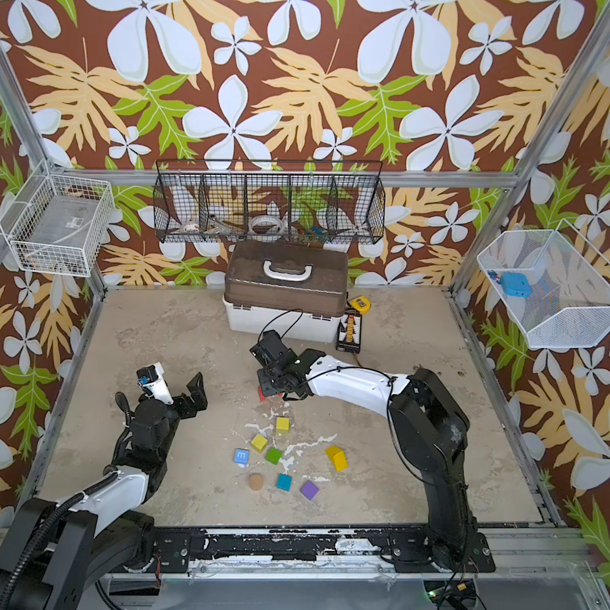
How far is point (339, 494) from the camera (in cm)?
83.3
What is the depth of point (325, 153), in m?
0.913
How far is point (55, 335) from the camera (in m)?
1.020
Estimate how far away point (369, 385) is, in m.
0.578
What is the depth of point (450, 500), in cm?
58.1
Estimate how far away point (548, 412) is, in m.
0.869
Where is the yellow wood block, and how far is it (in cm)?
(338, 457), 86.6 cm
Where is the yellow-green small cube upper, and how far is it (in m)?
(283, 424), 0.909 m
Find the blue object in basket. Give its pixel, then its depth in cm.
(516, 284), 86.9 cm
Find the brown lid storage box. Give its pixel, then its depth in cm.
(299, 291), 92.7 cm
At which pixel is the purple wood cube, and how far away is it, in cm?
(309, 489), 83.3 cm
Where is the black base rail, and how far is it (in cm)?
(214, 550), 76.3 cm
